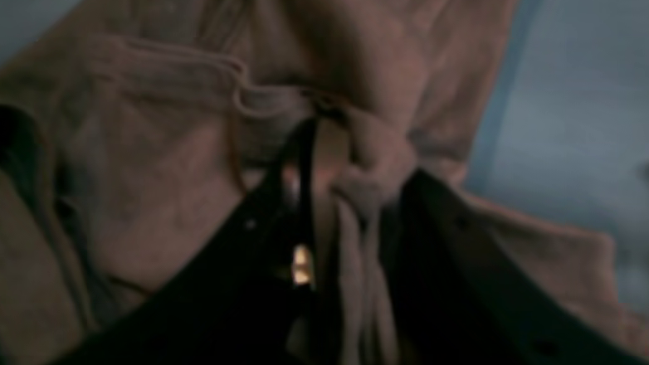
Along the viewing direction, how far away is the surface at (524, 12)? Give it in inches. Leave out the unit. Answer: 5.8
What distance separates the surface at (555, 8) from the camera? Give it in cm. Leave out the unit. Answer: 14.6
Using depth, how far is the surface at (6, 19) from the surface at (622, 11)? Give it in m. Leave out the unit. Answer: 0.260
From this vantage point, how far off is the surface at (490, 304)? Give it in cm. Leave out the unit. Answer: 6.4
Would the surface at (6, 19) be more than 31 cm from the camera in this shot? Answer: No.
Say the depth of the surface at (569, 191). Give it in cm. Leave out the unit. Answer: 14.8
